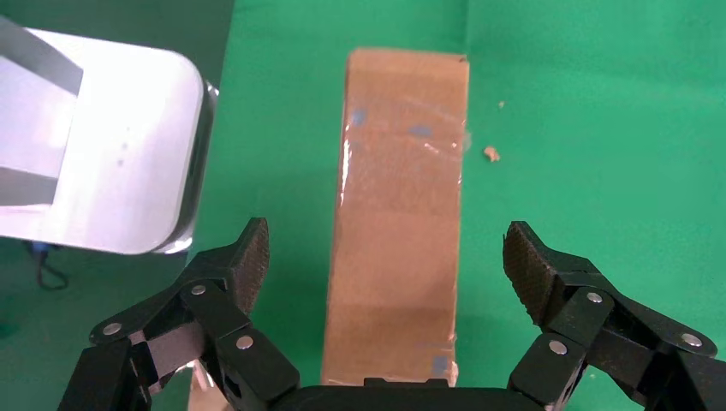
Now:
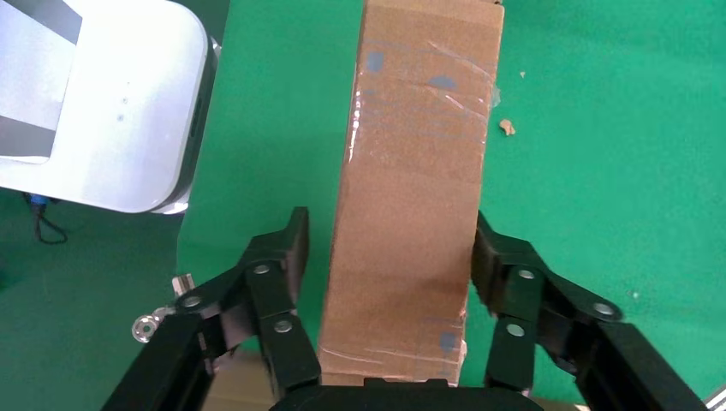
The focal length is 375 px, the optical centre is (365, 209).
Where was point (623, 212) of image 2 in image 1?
[610, 229]
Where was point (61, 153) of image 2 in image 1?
[62, 199]
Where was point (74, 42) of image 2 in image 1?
[75, 94]
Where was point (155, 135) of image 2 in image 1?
[154, 177]
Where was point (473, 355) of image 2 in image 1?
[476, 379]
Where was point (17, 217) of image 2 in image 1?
[18, 263]
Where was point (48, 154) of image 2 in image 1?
[50, 201]
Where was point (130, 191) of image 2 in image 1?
[131, 233]
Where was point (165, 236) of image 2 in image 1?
[168, 275]
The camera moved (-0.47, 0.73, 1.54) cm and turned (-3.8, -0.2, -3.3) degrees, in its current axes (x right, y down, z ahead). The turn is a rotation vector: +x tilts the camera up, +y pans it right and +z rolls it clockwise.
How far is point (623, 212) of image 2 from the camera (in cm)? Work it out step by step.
Same point in image 1: (610, 229)
Lens distortion: small
With the camera's turn undone = (610, 229) rotated by (3.8, 0.2, 3.3) degrees = (610, 218)
Parallax in x = 610 - 623 = -13 px
Pixels from centre = 610 - 365 = 245 px
Depth = (focal length · move right - pixels from centre · move ahead) / parallax = (375 · (-0.47) - 245 · 1.54) / (-13) = (-176.25 - 377.3) / (-13) = -553.55 / (-13) = 42.6 cm
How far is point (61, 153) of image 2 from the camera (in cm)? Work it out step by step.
Same point in image 1: (62, 199)
Lens distortion: small
With the camera's turn undone = (62, 199) rotated by (3.8, 0.2, 3.3) degrees = (64, 157)
Parallax in y = 157 - 153 = 4 px, too small to triangulate
Depth by eye ≈ 75.9 cm
